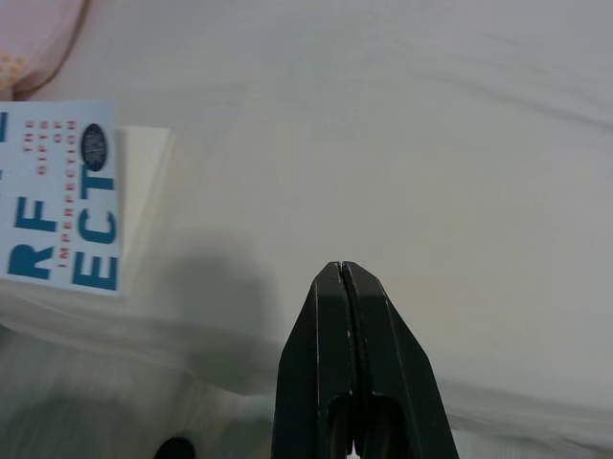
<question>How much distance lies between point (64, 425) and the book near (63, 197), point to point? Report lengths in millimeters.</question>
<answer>About 738 millimeters apart.</answer>
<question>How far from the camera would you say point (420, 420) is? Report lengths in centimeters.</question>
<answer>6.2 centimeters from the camera.</answer>
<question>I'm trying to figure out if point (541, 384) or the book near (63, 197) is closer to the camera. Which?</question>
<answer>Point (541, 384) sits closer.</answer>
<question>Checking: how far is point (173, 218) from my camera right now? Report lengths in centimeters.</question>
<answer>Its depth is about 32.0 centimeters.</answer>
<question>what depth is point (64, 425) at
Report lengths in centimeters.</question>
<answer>The camera is 80.9 centimeters from point (64, 425).</answer>
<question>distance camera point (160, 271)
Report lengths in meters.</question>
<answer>Close to 0.306 meters.</answer>
